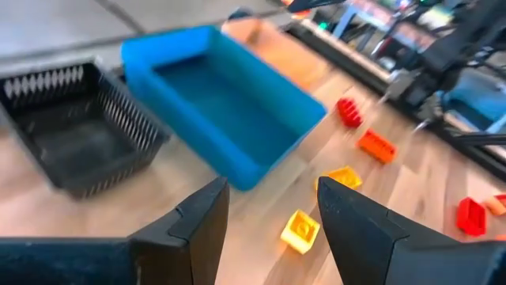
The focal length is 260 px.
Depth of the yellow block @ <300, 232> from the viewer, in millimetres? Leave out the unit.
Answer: 289
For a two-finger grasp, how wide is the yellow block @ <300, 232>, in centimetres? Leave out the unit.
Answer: 3.6
